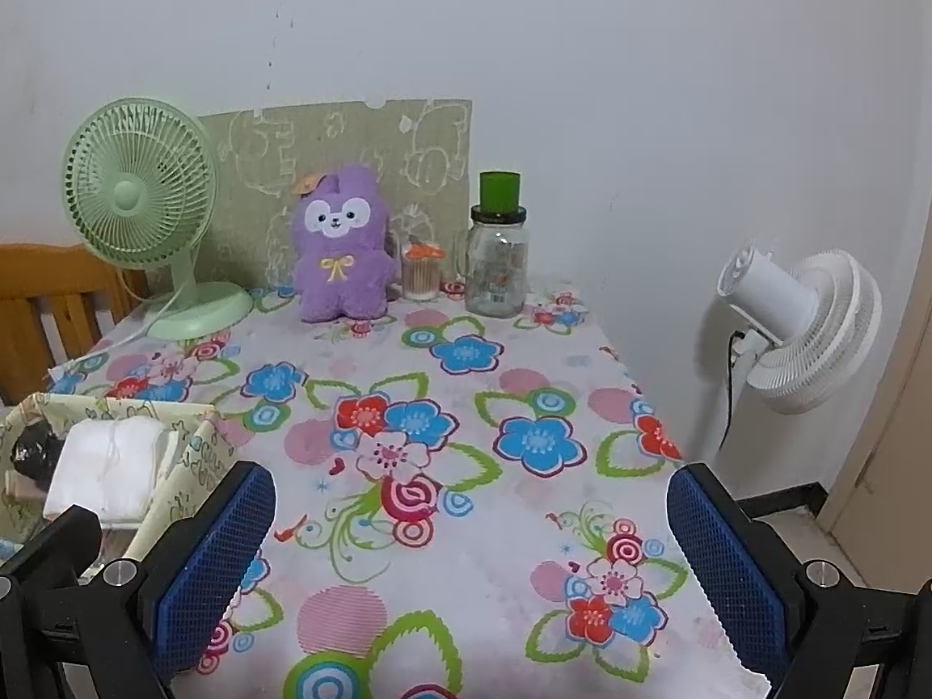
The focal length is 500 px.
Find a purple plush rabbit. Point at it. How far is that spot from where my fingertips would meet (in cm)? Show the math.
Where the fingertips would meet: pixel (473, 465), depth: about 12.9 cm
Purple plush rabbit: pixel (342, 243), depth: about 63.3 cm
Forward = object depth - fingertip depth = 63.3 - 12.9 = 50.4 cm
Right of the fingertips: about -16.8 cm
Down from the fingertips: about -14.8 cm
Straight-line distance = sqrt(forward^2 + right^2 + down^2) = sqrt(50.4^2 + (-16.8)^2 + (-14.8)^2) = 55.1 cm
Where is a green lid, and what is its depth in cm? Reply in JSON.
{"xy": [499, 192], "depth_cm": 60.5}
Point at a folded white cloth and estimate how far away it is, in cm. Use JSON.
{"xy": [106, 473], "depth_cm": 22.1}
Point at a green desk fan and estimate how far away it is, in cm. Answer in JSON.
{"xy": [138, 200], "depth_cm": 46.8}
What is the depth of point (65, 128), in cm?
59.7
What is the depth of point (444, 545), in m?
0.325
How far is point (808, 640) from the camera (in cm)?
4.9
